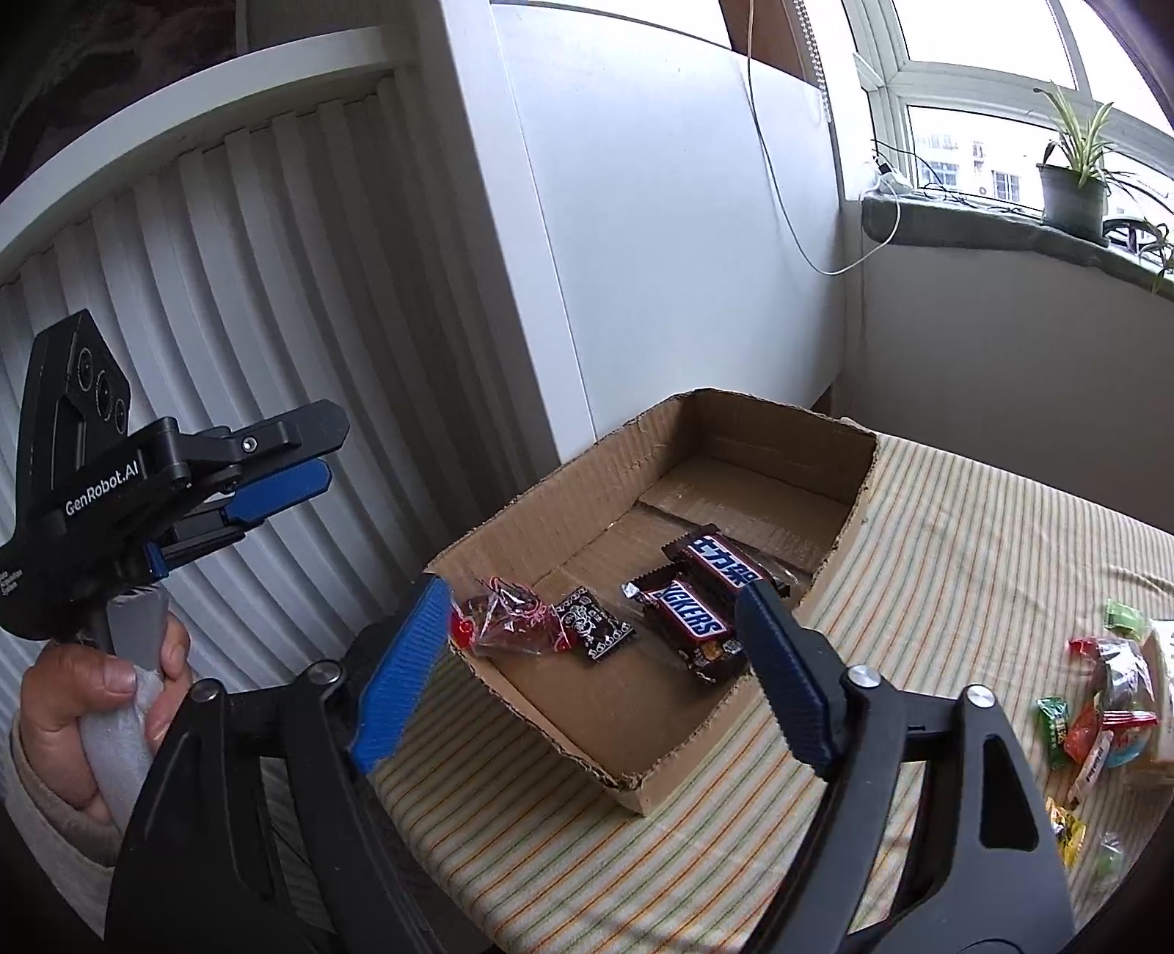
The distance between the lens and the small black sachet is 0.241 m.
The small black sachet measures 0.026 m across.
